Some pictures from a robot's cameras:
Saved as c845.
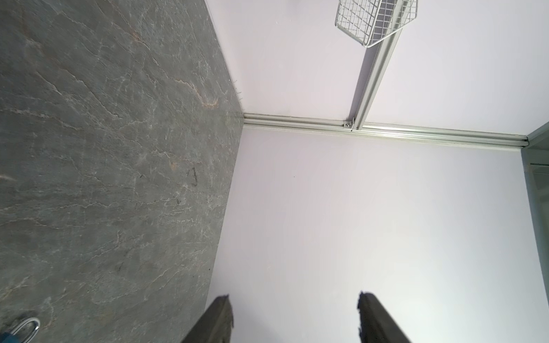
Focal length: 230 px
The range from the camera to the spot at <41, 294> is 9.0 inches.
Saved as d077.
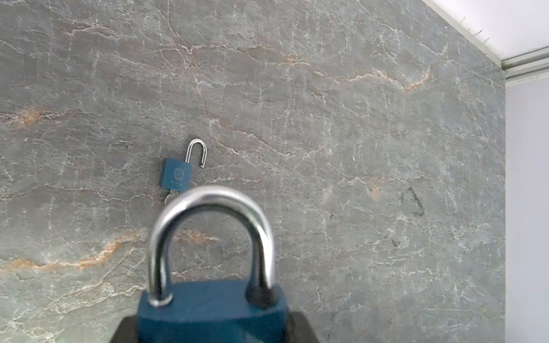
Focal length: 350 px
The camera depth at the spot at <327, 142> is 16.5 inches.
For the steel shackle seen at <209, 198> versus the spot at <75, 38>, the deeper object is the spot at <75, 38>.
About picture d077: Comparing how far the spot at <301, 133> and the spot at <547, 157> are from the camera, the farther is the spot at <547, 157>.
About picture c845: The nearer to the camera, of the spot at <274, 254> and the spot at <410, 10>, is the spot at <410, 10>.
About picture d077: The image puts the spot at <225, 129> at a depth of 13.2 inches.
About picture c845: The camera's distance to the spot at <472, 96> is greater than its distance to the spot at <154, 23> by 10.9 inches.
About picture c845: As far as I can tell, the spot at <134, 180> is 13.0 inches from the camera.
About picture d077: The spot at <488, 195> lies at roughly 24.6 inches from the camera.
